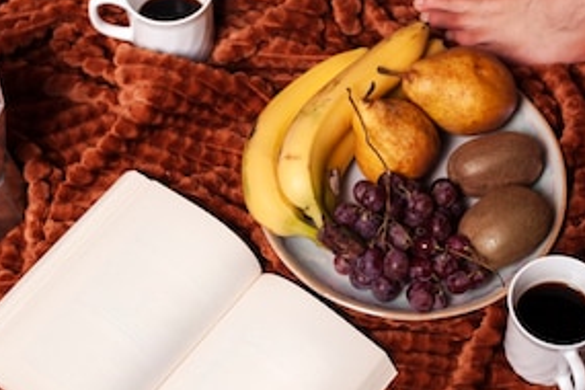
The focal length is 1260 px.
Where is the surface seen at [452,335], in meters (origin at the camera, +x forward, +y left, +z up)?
(1.20, -0.15, -0.13)

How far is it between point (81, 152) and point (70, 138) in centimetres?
2

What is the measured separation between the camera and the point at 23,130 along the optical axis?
4.31 ft

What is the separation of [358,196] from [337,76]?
13cm

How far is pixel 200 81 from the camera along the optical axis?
1.29 m

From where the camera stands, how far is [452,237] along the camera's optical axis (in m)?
1.15

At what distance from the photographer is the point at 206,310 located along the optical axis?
1.18m

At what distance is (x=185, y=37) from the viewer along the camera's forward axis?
50.7 inches

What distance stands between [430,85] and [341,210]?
15 centimetres

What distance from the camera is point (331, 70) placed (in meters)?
1.26

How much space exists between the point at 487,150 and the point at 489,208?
0.07 m

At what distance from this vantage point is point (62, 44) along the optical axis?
1.36 meters

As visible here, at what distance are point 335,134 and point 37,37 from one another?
373 millimetres

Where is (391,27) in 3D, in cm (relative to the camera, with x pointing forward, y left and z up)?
(135, -11, 18)

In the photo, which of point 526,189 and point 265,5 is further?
point 265,5

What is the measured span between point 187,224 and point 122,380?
16 centimetres

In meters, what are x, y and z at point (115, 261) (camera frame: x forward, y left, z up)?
(1.19, 0.16, -0.06)

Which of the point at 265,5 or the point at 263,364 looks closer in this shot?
the point at 263,364

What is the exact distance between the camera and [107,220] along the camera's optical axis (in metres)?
1.22

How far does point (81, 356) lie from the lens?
115 centimetres
